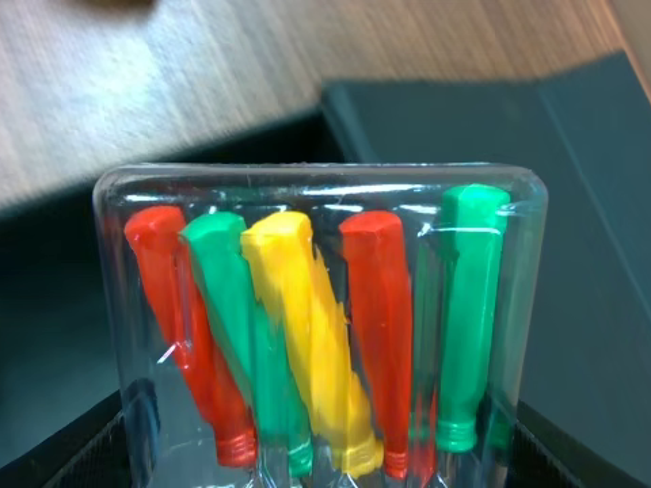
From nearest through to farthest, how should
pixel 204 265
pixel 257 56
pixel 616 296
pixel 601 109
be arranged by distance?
pixel 204 265 < pixel 257 56 < pixel 616 296 < pixel 601 109

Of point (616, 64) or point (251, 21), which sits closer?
point (251, 21)

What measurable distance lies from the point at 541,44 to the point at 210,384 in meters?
0.274

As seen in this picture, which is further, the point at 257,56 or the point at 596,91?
the point at 596,91

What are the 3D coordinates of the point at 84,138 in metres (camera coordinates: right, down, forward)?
(-0.097, -0.042, 0.175)

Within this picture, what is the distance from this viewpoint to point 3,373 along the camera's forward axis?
0.502 feet

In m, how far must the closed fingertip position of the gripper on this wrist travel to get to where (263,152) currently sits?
0.131

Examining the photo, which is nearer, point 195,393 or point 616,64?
point 195,393

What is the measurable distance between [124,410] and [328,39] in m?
0.193

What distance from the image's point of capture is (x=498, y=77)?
0.798 ft

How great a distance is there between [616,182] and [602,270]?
59 millimetres

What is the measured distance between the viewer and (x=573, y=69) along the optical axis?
0.854 ft

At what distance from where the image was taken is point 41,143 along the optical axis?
170mm

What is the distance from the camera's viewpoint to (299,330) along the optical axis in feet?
0.232

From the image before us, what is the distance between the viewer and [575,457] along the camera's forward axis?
0.207ft

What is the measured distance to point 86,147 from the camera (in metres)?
0.175

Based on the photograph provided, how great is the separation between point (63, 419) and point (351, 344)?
0.449 feet

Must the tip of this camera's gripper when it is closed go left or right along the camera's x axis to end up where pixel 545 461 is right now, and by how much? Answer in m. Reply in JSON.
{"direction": "right", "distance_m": 0.035}

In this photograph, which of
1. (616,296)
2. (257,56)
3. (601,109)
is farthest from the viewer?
(601,109)

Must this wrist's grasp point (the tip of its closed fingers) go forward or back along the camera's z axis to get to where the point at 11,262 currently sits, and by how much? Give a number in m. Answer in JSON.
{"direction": "forward", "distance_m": 0.065}

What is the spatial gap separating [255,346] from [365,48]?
192 millimetres

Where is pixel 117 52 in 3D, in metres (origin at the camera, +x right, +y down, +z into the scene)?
(-0.089, -0.082, 0.184)

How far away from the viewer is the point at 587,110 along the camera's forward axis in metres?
0.257

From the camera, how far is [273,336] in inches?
2.80

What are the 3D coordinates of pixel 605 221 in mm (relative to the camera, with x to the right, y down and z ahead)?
(156, -12, 246)

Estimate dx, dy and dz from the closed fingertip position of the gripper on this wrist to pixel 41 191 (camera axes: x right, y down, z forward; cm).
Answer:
(-10.8, -5.5, 7.2)

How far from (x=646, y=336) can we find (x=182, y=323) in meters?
0.254
